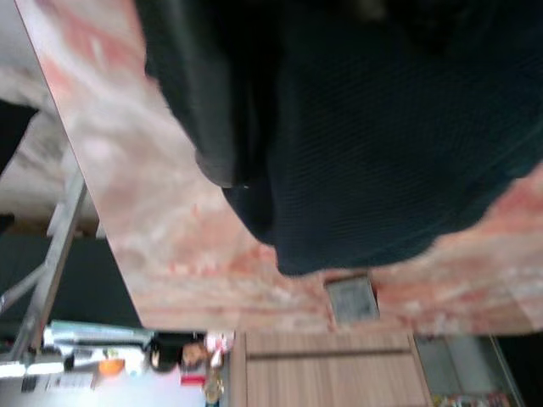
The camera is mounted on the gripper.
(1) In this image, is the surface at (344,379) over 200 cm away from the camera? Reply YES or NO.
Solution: NO.
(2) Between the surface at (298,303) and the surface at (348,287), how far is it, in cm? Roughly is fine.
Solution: 11
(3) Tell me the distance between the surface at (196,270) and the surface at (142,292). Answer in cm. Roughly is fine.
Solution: 10
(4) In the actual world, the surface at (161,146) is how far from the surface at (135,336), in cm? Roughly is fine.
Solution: 112
